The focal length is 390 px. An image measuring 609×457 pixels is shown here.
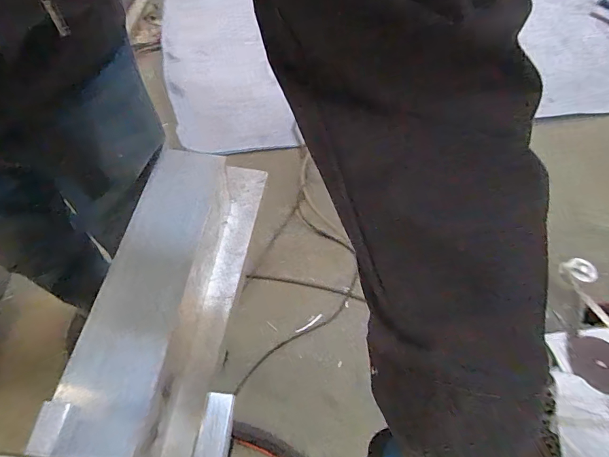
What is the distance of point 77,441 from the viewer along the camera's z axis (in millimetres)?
392

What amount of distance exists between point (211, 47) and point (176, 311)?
1445 mm

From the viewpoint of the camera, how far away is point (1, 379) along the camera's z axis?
102.0 centimetres

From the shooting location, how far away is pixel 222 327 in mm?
559

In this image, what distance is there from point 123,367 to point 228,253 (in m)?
0.229

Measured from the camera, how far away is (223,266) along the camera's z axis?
0.604 m

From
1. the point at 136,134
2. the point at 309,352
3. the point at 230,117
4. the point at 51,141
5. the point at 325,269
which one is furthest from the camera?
the point at 230,117

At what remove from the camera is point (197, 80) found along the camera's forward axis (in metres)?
1.601

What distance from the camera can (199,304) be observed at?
1.850 ft

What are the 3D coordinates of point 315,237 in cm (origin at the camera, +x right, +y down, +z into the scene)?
(3.7, 3.0, 128.3)

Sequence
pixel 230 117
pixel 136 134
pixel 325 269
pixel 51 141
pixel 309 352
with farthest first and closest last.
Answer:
pixel 230 117 > pixel 325 269 > pixel 309 352 > pixel 136 134 > pixel 51 141

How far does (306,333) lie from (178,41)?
126.6 cm

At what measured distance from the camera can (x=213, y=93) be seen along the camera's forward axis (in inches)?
63.08

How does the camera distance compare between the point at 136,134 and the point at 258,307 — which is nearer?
the point at 136,134

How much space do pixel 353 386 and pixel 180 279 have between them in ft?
2.370

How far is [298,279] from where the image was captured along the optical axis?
122.6 cm

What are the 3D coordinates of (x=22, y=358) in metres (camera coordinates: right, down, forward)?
(-0.792, 0.363, 1.081)

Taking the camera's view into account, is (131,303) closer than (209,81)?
Yes

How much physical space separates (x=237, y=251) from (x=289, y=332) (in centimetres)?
56.4

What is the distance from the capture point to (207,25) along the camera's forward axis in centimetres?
162.2

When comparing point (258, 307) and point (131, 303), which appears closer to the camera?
point (131, 303)

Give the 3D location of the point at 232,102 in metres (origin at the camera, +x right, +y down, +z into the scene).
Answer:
(-0.294, -0.513, 1.585)

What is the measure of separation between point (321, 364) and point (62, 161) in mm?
832
